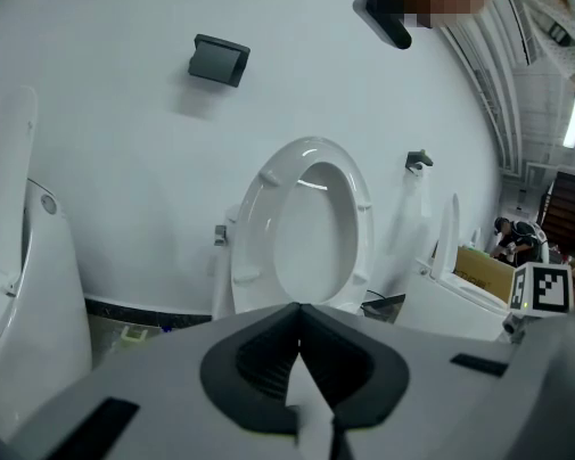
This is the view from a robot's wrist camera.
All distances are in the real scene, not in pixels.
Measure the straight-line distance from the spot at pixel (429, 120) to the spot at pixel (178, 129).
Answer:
~143.8 cm
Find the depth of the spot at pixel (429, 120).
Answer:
~82.7 cm
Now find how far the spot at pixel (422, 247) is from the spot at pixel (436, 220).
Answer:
~27.1 cm
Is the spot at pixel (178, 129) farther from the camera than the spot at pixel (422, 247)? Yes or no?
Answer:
No
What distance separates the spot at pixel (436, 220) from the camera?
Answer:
~117.3 cm
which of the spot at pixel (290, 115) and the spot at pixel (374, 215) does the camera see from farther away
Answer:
The spot at pixel (374, 215)
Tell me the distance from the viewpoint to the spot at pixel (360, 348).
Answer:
~5.6 cm
